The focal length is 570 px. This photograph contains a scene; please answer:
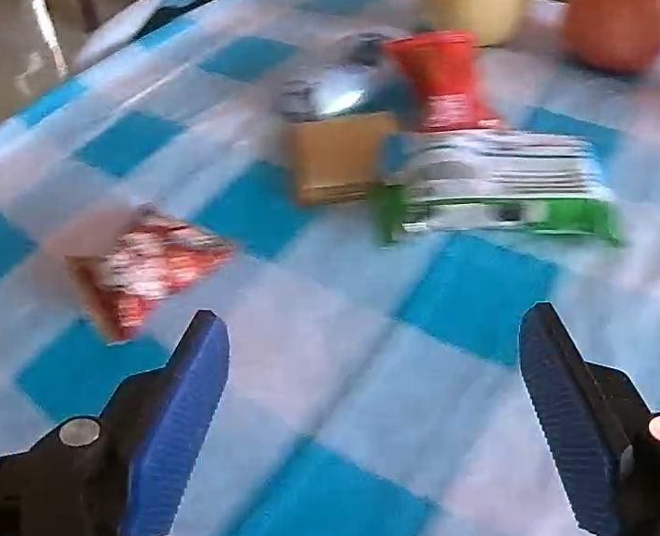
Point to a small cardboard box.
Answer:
(336, 153)

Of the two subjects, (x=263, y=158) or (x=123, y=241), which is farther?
(x=263, y=158)

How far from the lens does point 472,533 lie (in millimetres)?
159

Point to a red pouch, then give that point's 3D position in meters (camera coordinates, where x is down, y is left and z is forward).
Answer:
(447, 83), at (-0.094, -0.061, 0.279)

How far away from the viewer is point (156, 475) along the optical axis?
8.0cm

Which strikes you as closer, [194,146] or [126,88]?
[194,146]

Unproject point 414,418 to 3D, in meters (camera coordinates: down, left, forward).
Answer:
(0.052, -0.028, 0.189)

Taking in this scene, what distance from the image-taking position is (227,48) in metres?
0.388

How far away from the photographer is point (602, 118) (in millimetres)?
287

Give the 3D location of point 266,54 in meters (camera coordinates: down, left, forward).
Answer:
(-0.147, 0.046, 0.376)

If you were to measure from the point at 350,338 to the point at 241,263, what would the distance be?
0.062 metres

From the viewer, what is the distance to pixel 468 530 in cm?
15.9

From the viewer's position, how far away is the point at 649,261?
21.7cm

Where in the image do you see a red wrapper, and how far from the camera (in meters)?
(145,264), 0.219 meters

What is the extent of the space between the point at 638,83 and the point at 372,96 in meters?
0.173

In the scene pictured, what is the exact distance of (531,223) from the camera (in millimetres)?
226

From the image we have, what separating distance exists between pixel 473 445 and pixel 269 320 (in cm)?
9.2

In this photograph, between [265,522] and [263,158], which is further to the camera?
[263,158]

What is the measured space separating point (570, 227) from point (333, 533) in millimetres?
154

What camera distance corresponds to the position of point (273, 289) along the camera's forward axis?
0.234 m

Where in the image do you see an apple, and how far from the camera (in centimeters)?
[618, 14], 28.4 centimeters
